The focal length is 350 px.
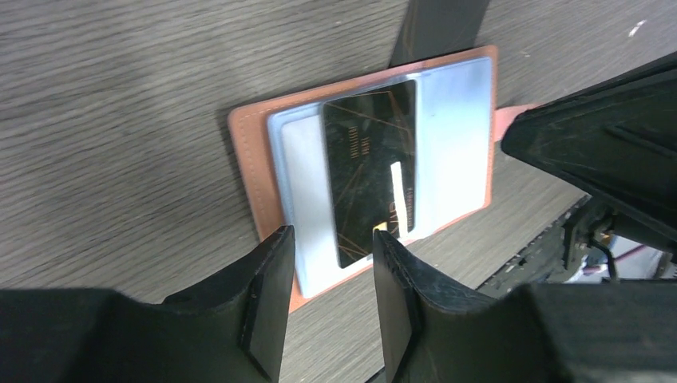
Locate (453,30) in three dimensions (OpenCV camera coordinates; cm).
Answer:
(6.0, -8.5, 17.9)

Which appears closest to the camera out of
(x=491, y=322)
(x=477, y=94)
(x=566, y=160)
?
(x=491, y=322)

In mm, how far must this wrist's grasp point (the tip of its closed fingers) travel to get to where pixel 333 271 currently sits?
34

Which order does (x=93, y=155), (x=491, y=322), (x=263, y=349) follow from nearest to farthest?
(x=491, y=322) < (x=263, y=349) < (x=93, y=155)

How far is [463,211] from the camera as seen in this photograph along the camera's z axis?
8.64 inches

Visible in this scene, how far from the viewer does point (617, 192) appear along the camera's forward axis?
0.422 ft

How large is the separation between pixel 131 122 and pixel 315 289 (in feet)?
0.363

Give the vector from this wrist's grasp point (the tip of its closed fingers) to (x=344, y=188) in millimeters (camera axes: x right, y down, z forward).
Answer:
(6, -20, 11)

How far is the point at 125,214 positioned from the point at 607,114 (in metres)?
0.175

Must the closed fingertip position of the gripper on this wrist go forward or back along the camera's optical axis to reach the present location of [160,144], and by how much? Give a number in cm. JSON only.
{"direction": "back", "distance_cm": 2.9}

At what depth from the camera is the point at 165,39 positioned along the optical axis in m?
0.111

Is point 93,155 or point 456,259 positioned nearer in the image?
point 93,155

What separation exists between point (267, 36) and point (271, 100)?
0.077ft

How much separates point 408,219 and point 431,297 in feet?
0.403

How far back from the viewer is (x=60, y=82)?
0.329 ft

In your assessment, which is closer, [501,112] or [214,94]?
[214,94]

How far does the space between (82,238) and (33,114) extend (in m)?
0.042

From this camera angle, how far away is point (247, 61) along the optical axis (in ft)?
0.419

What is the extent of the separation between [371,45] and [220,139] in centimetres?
7.9

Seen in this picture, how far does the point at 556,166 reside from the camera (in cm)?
13.8

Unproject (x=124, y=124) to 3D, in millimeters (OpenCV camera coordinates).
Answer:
(-70, -23, 113)

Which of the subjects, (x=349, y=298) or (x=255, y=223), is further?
(x=349, y=298)

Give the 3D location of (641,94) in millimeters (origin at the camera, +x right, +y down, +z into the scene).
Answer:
(101, -33, 113)

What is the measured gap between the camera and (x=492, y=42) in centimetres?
20.0

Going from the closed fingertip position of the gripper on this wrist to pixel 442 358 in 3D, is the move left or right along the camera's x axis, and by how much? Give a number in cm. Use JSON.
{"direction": "right", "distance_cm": 2.1}

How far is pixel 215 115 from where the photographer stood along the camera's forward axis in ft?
0.418

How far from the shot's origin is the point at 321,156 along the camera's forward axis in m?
0.147
